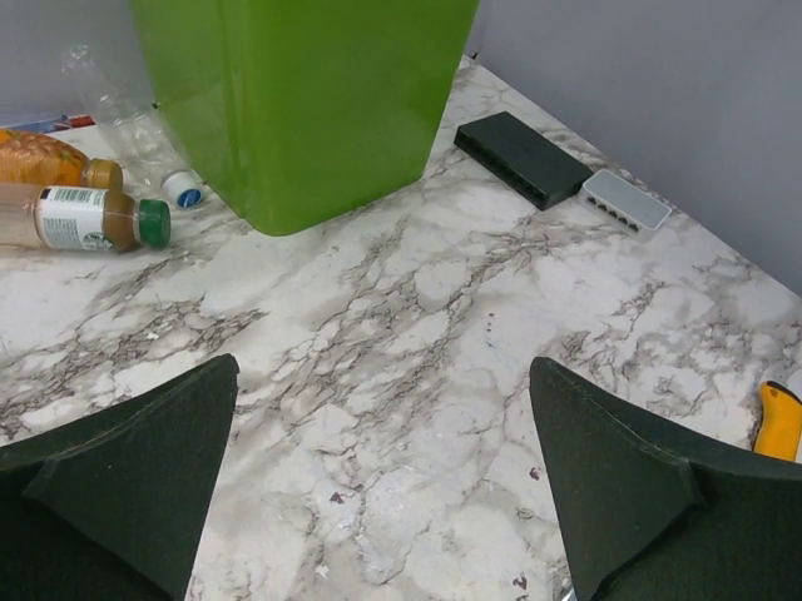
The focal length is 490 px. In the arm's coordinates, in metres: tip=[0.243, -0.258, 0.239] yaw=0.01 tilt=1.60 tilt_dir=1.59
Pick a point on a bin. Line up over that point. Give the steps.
Bin: at (305, 105)
Spot straight below the gripper: (330, 565)
Gap right in the picture ~ -0.061 m
Gap up in the picture ~ 0.295 m
Picture right, in the arm's axes = (cos(yaw), sin(yaw)) = (cos(0.01), sin(0.01)) = (1.000, 0.010)
Picture up, in the arm's axes = (-sin(yaw), cos(yaw)) = (-0.010, 1.000)
Move = gap right * picture right + gap up * picture up = -0.061 * (1.000, 0.010) + 0.295 * (-0.010, 1.000) = (-0.064, 0.294) m
Target = tip + move = (0.243, -0.258) + (-0.064, 0.294) = (0.179, 0.036) m
Length of the move = sqrt((-0.064)**2 + 0.294**2) = 0.301 m
Lined up before moving (within 0.02 m)? 0.301 >= 0.02, so no
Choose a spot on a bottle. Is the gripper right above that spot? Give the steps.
Bottle: at (65, 218)
Spot straight below the gripper: (330, 565)
Gap right in the picture ~ -0.242 m
Gap up in the picture ~ 0.230 m
Picture right, in the arm's axes = (cos(yaw), sin(yaw)) = (cos(0.01), sin(0.01)) = (1.000, 0.010)
Picture up, in the arm's axes = (-sin(yaw), cos(yaw)) = (-0.010, 1.000)
Move = gap right * picture right + gap up * picture up = -0.242 * (1.000, 0.010) + 0.230 * (-0.010, 1.000) = (-0.244, 0.228) m
Target = tip + move = (0.243, -0.258) + (-0.244, 0.228) = (-0.001, -0.030) m
Length of the move = sqrt((-0.244)**2 + 0.228**2) = 0.334 m
Lined up (within 0.02 m)? 0.334 >= 0.02, so no
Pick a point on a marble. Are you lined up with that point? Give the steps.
Marble: at (385, 478)
Spot straight below the gripper: (330, 565)
Gap right in the picture ~ 0.034 m
Gap up in the picture ~ 0.059 m
Picture right, in the arm's axes = (cos(yaw), sin(yaw)) = (cos(0.01), sin(0.01)) = (1.000, 0.010)
Picture up, in the arm's axes = (-sin(yaw), cos(yaw)) = (-0.010, 1.000)
Move = gap right * picture right + gap up * picture up = 0.034 * (1.000, 0.010) + 0.059 * (-0.010, 1.000) = (0.033, 0.059) m
Target = tip + move = (0.243, -0.258) + (0.033, 0.059) = (0.276, -0.199) m
Length of the move = sqrt(0.033**2 + 0.059**2) = 0.068 m
Lined up (within 0.02 m)? 0.068 >= 0.02, so no
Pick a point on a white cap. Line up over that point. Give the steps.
White cap: at (179, 187)
Spot straight below the gripper: (330, 565)
Gap right in the picture ~ -0.178 m
Gap up in the picture ~ 0.312 m
Picture right, in the arm's axes = (cos(yaw), sin(yaw)) = (cos(0.01), sin(0.01)) = (1.000, 0.010)
Picture up, in the arm's axes = (-sin(yaw), cos(yaw)) = (-0.010, 1.000)
Move = gap right * picture right + gap up * picture up = -0.178 * (1.000, 0.010) + 0.312 * (-0.010, 1.000) = (-0.181, 0.310) m
Target = tip + move = (0.243, -0.258) + (-0.181, 0.310) = (0.062, 0.052) m
Length of the move = sqrt((-0.181)**2 + 0.310**2) = 0.359 m
Lined up before moving (within 0.02 m)? 0.359 >= 0.02, so no
